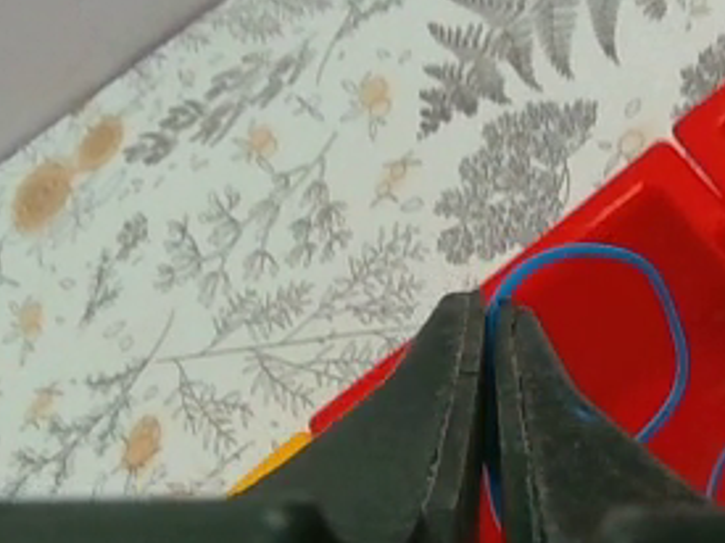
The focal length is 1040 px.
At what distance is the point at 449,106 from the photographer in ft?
1.305

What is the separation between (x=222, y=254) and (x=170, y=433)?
7.5cm

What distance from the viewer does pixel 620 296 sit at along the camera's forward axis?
0.271 m

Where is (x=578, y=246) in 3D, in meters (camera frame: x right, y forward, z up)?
(0.054, 0.252, 0.006)

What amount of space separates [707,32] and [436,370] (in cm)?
27.3

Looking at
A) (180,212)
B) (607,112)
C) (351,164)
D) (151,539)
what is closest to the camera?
(151,539)

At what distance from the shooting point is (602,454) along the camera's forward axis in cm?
8.7

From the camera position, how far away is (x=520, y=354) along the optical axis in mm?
115

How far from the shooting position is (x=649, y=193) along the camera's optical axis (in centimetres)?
24.5

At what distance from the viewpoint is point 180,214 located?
464mm

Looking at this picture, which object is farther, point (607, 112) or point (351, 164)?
point (351, 164)

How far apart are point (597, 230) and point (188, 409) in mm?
218

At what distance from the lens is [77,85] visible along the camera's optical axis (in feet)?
1.744

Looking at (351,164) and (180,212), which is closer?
(351,164)

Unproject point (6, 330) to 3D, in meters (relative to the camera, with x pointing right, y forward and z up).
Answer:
(-0.162, 0.503, -0.026)

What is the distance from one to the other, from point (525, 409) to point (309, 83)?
36.6 cm

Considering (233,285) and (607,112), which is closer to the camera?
(607,112)

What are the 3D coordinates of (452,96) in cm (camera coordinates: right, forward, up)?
(3.5, 39.8, 6.8)

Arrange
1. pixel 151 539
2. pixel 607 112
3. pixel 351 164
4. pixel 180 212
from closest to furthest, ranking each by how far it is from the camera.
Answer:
pixel 151 539
pixel 607 112
pixel 351 164
pixel 180 212

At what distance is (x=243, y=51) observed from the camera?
1.582ft

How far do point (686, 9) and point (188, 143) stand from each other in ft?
0.767

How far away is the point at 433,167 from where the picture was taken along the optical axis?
391 millimetres

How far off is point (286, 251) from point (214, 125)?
0.285 feet
